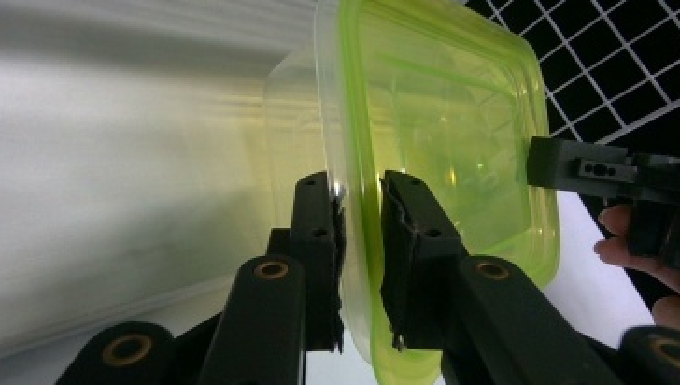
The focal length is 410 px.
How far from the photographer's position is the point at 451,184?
0.642 feet

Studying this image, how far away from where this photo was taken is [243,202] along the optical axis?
0.14m

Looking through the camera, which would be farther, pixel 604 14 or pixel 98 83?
pixel 604 14

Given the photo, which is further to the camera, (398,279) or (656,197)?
(656,197)

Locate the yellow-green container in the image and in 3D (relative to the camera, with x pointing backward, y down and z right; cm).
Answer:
[438,129], at (-19.2, -2.9, 4.6)

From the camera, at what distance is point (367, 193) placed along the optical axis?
0.10 meters

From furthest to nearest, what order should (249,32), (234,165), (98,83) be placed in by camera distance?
(249,32)
(234,165)
(98,83)

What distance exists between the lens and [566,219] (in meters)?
0.38

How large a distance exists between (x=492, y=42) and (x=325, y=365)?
0.512 feet

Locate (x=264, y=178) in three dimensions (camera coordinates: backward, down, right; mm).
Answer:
(-146, -5, -28)

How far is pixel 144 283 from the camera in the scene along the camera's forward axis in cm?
10.5

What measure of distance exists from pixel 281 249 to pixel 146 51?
0.10 m

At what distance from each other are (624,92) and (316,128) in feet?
0.75

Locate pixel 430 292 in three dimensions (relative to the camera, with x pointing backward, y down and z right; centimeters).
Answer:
(-8.0, 2.0, 1.8)

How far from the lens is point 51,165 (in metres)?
0.10

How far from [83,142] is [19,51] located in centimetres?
3.2

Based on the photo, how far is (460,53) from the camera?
187mm

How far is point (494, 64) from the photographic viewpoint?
194mm
